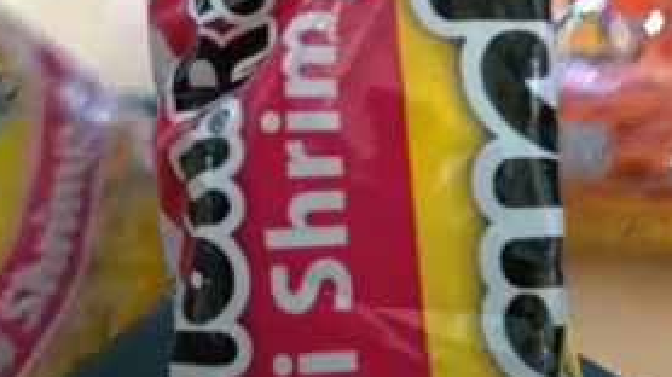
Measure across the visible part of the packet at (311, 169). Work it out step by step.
True size ≈ 3.5 cm
Edges: (158, 169), (557, 169)
Size in the image = 557 - 158 = 399 px
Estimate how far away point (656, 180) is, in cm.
20.3
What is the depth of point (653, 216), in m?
0.207
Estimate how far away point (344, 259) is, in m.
0.064
